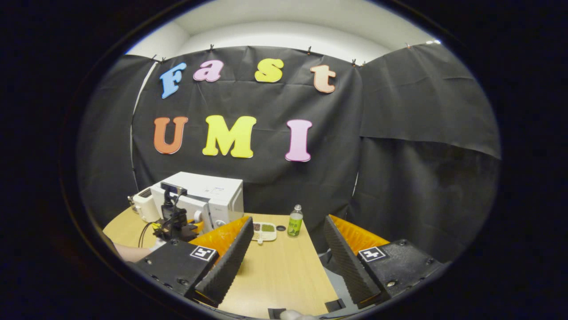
> Work out how far point <297, 262> is from the camera's viewpoint. Answer in millimeters. Reply in plain English.
About 462 millimetres.
> Estimate the true distance between point <168, 125> and point <369, 143>. Answer in millimeters. Reply in plain English.
Approximately 1459 millimetres.
> Next, the distance between point <325, 207> and point <276, 63>. Answer in millimeters. Reply in plain English.
It comes to 1303 millimetres.
> depth from camera for point <285, 211>
Answer in millimeters. Reply in plain English.
Roughly 1001 millimetres from the viewpoint.
> What's the z-distance of point <321, 211> from the camera? Answer in millimeters. Reply in plain English.
That's 1019 millimetres.
> Estimate the distance between the camera and point <369, 143>. Answer in millimeters. Reply in plain English.
It's about 833 millimetres away.
> What depth does the camera see point <276, 63> at? Answer in millimeters. Reply in plain English.
Point <276, 63> sits about 818 millimetres away.
